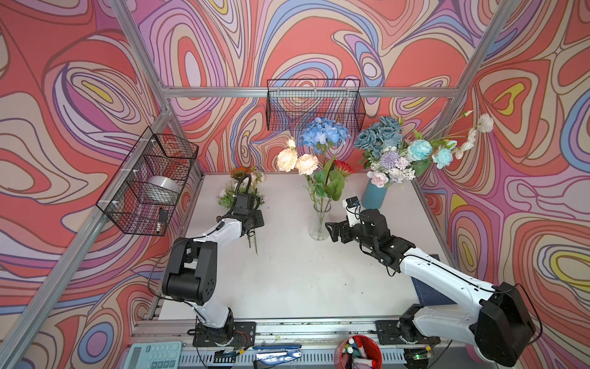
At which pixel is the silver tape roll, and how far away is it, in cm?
(165, 189), 70.6 cm
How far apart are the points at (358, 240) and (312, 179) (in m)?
0.252
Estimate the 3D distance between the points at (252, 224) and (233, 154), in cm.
50.8
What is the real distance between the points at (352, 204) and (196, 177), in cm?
92.2
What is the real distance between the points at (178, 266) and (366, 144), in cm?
70.7
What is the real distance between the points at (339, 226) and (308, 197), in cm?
15.7
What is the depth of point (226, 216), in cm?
69.6
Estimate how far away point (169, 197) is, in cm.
73.9
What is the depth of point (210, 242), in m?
0.497
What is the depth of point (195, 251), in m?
0.514
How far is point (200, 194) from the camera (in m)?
1.143
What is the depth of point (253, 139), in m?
1.128
